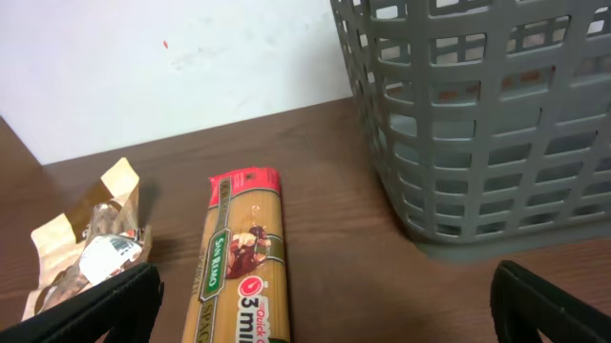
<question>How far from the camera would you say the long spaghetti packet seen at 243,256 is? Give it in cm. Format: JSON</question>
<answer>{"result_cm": 27.5}</answer>
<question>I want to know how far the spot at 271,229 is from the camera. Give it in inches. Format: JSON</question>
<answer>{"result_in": 12.0}</answer>
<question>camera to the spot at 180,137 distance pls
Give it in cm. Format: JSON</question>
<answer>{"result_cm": 62.4}</answer>
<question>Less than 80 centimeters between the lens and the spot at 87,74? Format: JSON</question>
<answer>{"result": true}</answer>
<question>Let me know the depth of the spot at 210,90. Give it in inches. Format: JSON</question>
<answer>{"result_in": 23.4}</answer>
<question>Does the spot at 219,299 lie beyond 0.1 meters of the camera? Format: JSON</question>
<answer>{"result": true}</answer>
